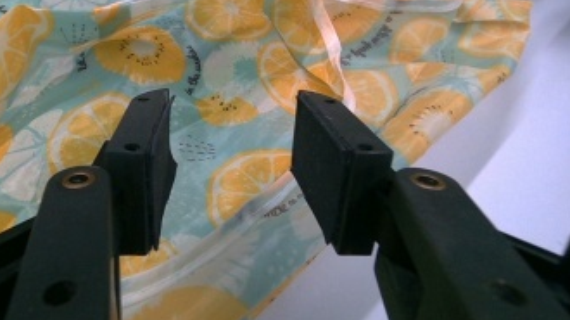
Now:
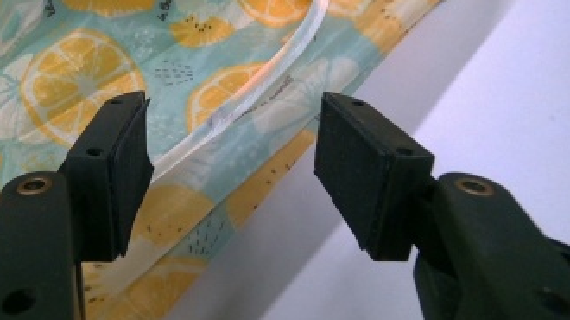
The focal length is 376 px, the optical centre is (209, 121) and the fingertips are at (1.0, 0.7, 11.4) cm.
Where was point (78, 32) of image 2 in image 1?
[111, 95]
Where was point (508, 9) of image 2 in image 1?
[515, 127]
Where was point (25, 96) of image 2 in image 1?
[50, 155]
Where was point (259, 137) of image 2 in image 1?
[297, 243]
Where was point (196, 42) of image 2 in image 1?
[220, 120]
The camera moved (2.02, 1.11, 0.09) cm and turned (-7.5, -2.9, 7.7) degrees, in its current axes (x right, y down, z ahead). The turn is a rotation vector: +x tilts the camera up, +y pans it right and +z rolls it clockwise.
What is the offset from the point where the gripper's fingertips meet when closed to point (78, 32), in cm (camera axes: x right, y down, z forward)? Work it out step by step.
Same point in image 1: (111, 95)
Lens distortion: small
With the camera's turn undone = (111, 95) rotated by (7.5, 2.9, -7.7) degrees = (124, 58)
Parallax in x = 124 - 78 = 46 px
Pixels from centre = 124 - 209 = -85 px
Depth = (focal length * move right - pixels from centre * move ahead) / parallax = (376 * 2.02 - (-85) * 0.09) / 46 = (759.52 - (-7.65)) / 46 = 767.17 / 46 = 16.7 cm
Right of the camera = (x - centre x) * depth / focal length = (78 - 209) * 16.7 / 376 = -5.8 cm
Down from the camera = (y - centre y) * depth / focal length = (32 - 121) * 16.7 / 376 = -4.0 cm
From the fingertips = (right, down, depth) - fingertips = (-5.8, -4.0, 16.7) - (1.0, 0.7, 11.4) = (-6.8, -4.7, 5.3) cm
Would the fingertips close on that exact spot? no
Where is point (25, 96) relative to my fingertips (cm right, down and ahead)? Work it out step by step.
Same point in image 1: (50, 155)
Lens distortion: small
With the camera's turn undone = (50, 155) rotated by (7.5, 2.9, -7.7) degrees = (75, 125)
Parallax in x = 75 - 25 = 50 px
Pixels from centre = 75 - 209 = -134 px
Depth = (focal length * move right - pixels from centre * move ahead) / parallax = (376 * 2.02 - (-134) * 0.09) / 50 = (759.52 - (-12.06)) / 50 = 771.58 / 50 = 15.4 cm
Right of the camera = (x - centre x) * depth / focal length = (25 - 209) * 15.4 / 376 = -7.5 cm
Down from the camera = (y - centre y) * depth / focal length = (96 - 121) * 15.4 / 376 = -1.0 cm
From the fingertips = (right, down, depth) - fingertips = (-7.5, -1.0, 15.4) - (1.0, 0.7, 11.4) = (-8.5, -1.7, 4.0) cm
Would the fingertips close on that exact spot? no
